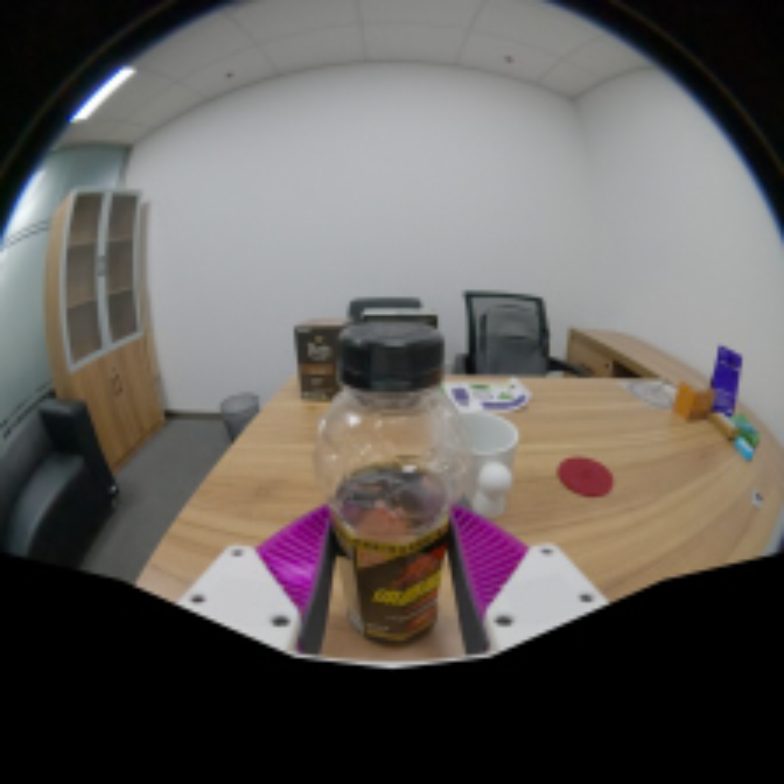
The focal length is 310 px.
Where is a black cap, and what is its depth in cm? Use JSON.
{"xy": [372, 355], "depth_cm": 9.3}
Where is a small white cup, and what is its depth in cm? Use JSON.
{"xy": [491, 439], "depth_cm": 33.7}
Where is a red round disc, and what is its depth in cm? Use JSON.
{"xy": [582, 474], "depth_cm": 35.7}
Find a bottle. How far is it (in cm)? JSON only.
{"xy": [390, 460], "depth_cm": 9.7}
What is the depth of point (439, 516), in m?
0.106
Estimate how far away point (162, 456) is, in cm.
150.0
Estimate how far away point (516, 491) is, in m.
0.344
